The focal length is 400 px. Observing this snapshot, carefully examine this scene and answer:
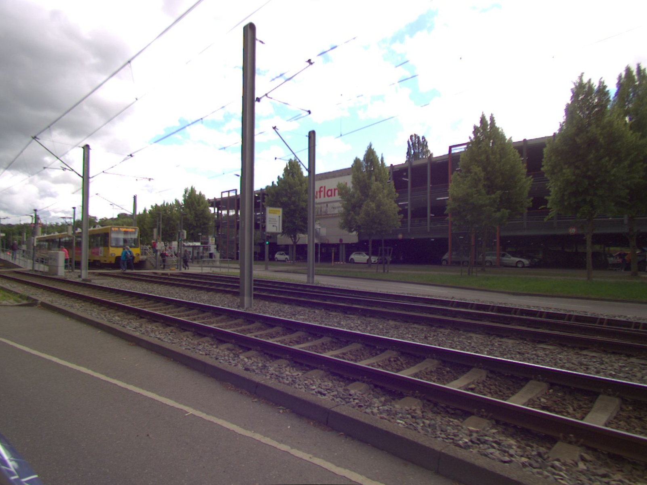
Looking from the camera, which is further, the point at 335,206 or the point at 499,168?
the point at 335,206

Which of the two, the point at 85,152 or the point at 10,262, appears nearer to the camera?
the point at 85,152

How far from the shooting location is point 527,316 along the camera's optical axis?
8334 mm

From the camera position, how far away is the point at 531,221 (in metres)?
35.2

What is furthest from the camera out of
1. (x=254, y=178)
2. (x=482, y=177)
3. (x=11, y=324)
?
(x=482, y=177)

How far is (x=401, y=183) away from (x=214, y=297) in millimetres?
44701

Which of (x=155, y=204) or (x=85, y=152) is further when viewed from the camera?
(x=155, y=204)

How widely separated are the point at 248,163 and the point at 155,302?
4677 millimetres

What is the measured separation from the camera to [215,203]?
72.8 m

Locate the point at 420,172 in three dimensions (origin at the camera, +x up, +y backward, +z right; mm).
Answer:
(7934, -47251, 11282)

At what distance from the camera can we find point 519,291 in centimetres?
1906

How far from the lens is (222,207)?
7088cm

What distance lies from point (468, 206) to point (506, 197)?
4370 millimetres

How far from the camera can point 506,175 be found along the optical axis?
2832 cm

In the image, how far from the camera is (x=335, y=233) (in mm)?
50898

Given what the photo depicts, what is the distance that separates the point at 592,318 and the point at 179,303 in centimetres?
978

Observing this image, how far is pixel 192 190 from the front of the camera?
197 feet

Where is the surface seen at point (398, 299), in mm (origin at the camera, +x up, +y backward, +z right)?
(-1775, -12986, 2412)

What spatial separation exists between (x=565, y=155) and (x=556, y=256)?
2879 centimetres

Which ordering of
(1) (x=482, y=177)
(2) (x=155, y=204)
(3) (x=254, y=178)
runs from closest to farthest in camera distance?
(3) (x=254, y=178) < (1) (x=482, y=177) < (2) (x=155, y=204)

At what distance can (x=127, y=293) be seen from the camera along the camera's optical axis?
13511 millimetres

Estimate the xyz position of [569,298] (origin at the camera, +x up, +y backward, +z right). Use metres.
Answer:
(-2.28, -17.05, 10.30)

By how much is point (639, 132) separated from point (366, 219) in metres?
16.0
